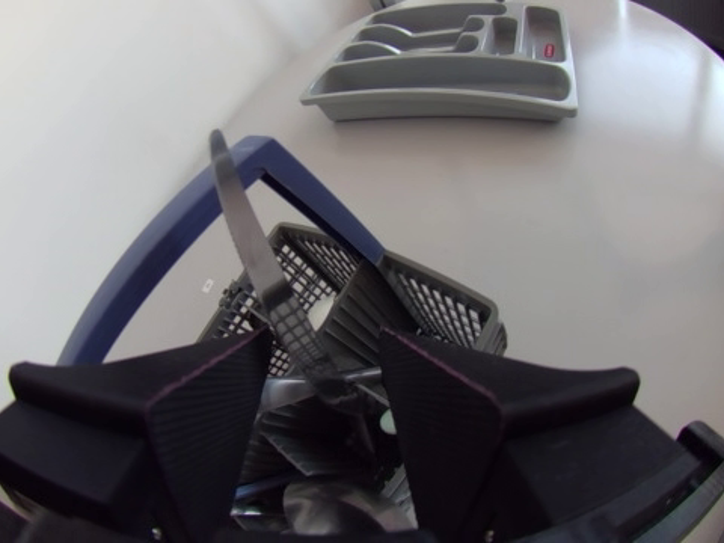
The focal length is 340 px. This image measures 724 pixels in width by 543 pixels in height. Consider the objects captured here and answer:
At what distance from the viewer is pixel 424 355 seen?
76 mm

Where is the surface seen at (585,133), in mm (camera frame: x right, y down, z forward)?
(241, -137, 282)

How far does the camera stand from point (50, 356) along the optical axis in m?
0.422

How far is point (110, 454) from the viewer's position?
3.3 centimetres

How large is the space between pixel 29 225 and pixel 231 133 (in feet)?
1.431

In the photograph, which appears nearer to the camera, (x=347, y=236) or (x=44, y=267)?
(x=347, y=236)

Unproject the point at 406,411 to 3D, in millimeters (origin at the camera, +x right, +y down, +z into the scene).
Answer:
(13, 38, 87)

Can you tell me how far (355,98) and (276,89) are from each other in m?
0.335

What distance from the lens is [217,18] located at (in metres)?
0.555

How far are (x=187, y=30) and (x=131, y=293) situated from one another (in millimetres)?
719

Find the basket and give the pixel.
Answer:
(444, 303)

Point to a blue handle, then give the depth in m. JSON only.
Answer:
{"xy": [159, 257], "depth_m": 0.088}

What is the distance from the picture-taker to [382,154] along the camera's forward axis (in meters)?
0.389

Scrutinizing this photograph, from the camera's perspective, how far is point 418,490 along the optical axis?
77 mm

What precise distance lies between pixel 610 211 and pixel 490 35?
0.992 ft

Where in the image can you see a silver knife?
[251,249]

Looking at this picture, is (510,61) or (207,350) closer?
(207,350)

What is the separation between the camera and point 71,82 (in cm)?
35.9

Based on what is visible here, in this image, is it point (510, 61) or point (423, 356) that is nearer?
point (423, 356)

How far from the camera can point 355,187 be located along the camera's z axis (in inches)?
14.92
